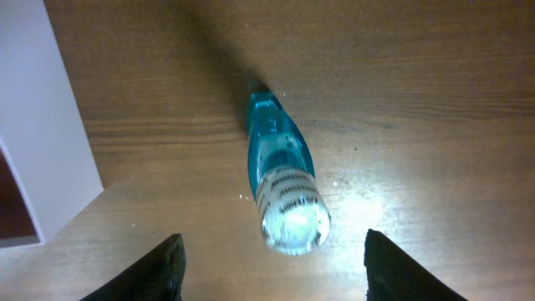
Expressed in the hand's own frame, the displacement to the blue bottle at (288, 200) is 1.0 cm to the right, 0.4 cm up and 2.3 cm forward.
